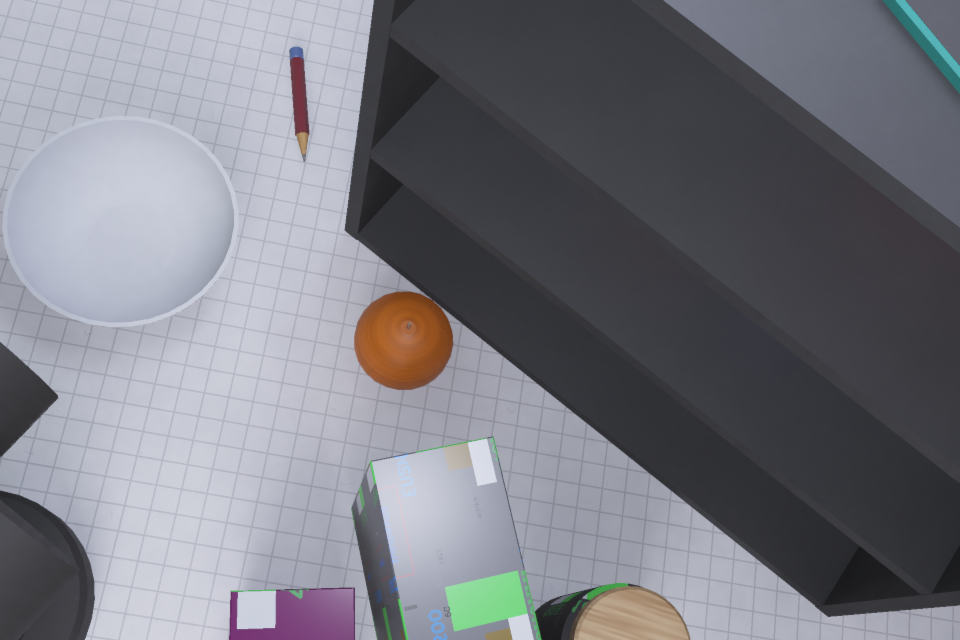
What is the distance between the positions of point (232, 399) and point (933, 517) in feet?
1.51

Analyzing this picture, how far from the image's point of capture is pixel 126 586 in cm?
71.9

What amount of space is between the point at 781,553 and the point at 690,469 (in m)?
0.09

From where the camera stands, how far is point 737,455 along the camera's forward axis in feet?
2.63

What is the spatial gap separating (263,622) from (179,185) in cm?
33.2

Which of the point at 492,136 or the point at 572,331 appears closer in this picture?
the point at 492,136

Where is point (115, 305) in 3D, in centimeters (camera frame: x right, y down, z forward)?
(-25.0, -1.0, 76.0)

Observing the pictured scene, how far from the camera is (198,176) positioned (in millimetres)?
781

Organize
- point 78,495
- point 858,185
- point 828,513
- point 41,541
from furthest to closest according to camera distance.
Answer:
1. point 78,495
2. point 828,513
3. point 41,541
4. point 858,185

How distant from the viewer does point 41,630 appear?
67.1 cm

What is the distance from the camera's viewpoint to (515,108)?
53.8 cm

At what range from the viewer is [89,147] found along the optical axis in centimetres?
76.9

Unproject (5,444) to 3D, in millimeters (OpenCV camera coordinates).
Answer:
(-254, 67, 592)

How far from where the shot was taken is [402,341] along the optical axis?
2.405 feet

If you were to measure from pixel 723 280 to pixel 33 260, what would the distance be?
0.47 metres

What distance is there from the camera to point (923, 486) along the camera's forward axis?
666mm

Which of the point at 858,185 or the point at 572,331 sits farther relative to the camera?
the point at 572,331
